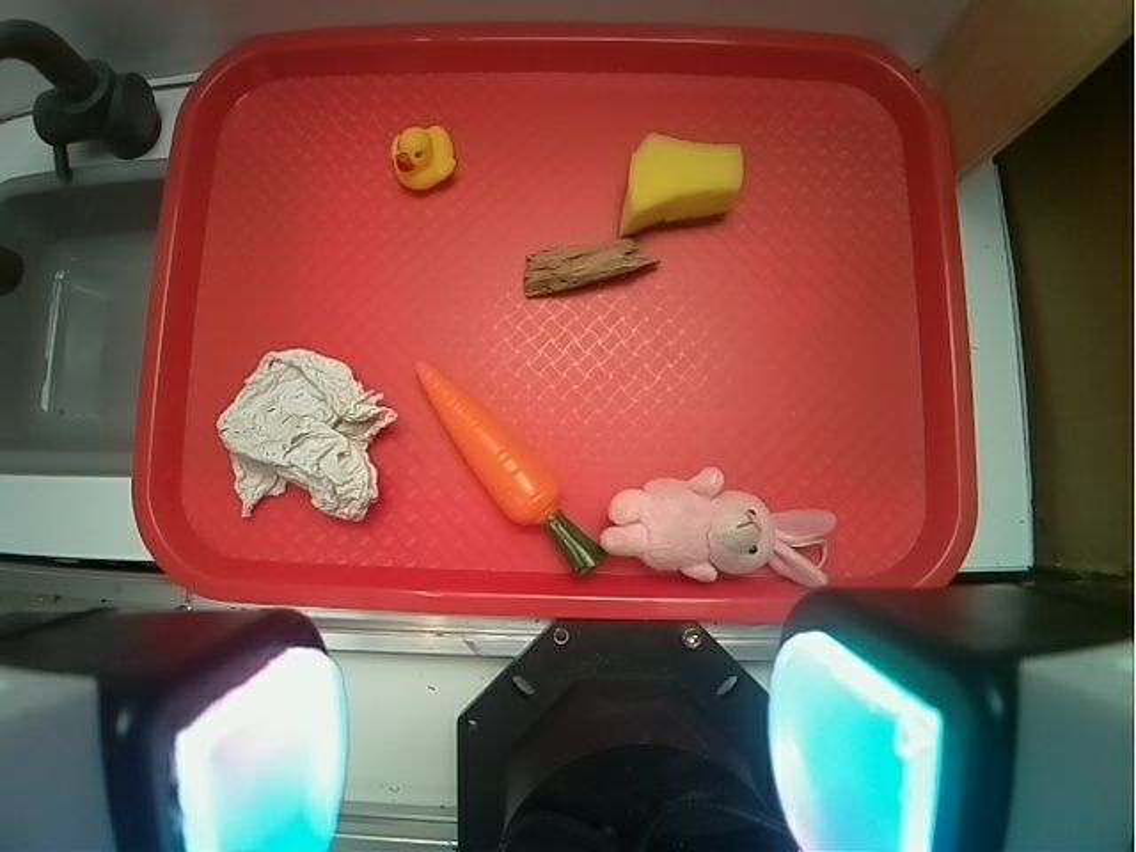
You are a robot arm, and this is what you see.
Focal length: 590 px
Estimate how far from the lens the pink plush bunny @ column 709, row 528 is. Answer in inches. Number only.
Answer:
10.2
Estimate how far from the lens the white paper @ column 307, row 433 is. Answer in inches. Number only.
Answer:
10.7
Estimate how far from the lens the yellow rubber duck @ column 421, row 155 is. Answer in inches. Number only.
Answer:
11.6
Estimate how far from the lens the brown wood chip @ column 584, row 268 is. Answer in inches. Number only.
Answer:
11.4
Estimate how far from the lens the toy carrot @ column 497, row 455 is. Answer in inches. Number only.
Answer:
10.6
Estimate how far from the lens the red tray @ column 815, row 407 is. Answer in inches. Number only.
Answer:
11.3
